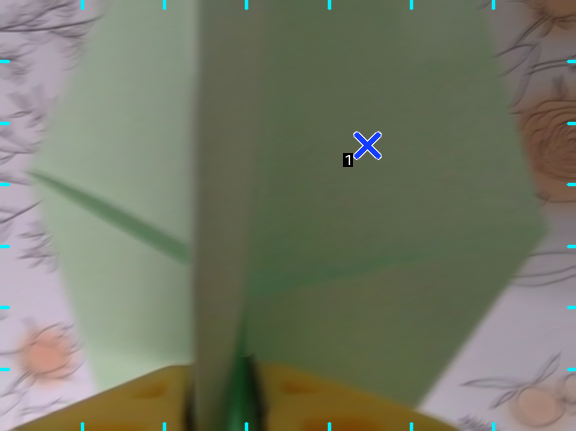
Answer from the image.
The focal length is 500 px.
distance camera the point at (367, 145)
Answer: approximately 5 inches
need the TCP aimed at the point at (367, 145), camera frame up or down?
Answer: up
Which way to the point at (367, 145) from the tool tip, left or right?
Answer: right
